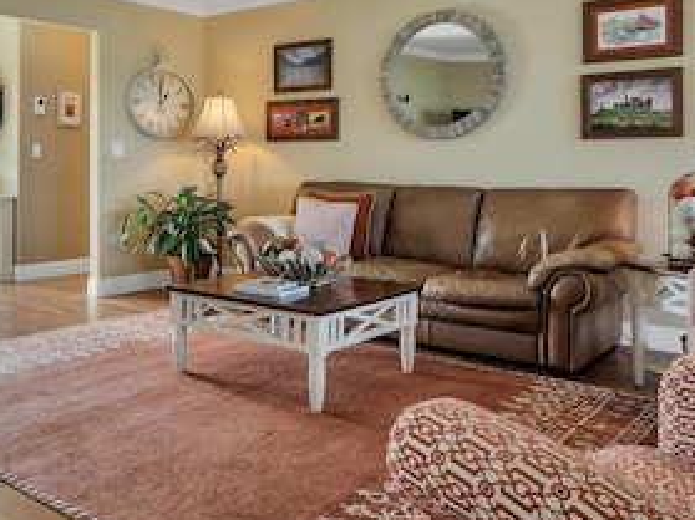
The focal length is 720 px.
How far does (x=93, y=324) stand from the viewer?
4487 millimetres

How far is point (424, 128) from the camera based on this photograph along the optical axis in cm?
523

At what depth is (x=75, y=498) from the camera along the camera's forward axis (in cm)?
225

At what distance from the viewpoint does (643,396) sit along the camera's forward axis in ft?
12.3

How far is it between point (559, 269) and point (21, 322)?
319 cm

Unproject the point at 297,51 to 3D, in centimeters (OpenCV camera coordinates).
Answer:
(-41, -168, 569)

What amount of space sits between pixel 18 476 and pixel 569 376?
2694 mm

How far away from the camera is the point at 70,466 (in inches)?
97.0

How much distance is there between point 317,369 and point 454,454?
76.1 inches

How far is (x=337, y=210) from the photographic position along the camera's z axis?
496 centimetres

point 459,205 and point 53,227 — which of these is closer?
point 459,205

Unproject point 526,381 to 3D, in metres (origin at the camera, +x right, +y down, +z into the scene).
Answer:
(0.80, 0.56, 3.85)

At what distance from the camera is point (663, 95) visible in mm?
4485

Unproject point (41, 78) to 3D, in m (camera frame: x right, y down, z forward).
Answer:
(-2.76, -1.64, 5.98)

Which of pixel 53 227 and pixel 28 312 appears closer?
pixel 28 312

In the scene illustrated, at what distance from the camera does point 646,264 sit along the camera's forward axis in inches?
156

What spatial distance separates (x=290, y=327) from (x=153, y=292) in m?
2.95

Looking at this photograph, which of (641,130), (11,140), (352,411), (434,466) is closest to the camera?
(434,466)

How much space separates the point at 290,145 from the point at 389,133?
896mm

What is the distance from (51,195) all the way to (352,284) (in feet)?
12.1

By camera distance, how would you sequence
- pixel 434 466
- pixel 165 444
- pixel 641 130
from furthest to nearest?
pixel 641 130
pixel 165 444
pixel 434 466

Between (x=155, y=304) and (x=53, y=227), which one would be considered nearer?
(x=155, y=304)

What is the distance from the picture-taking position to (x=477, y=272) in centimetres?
449
